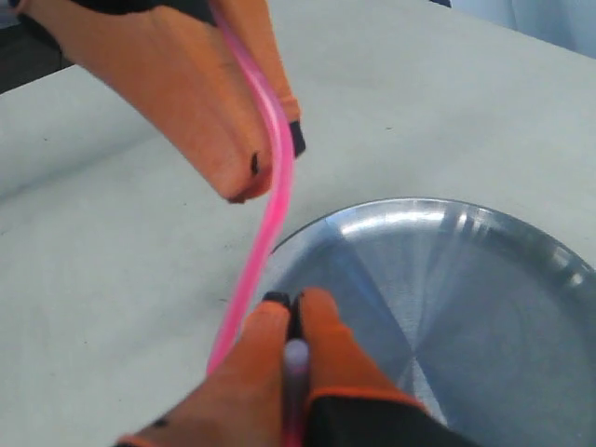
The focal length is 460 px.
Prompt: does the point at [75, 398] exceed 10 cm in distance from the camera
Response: yep

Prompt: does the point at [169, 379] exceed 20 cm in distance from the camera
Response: yep

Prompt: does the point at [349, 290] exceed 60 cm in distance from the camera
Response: nope

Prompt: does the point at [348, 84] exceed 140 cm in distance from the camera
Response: nope

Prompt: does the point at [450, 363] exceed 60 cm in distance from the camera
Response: nope

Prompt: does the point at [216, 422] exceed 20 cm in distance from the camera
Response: nope

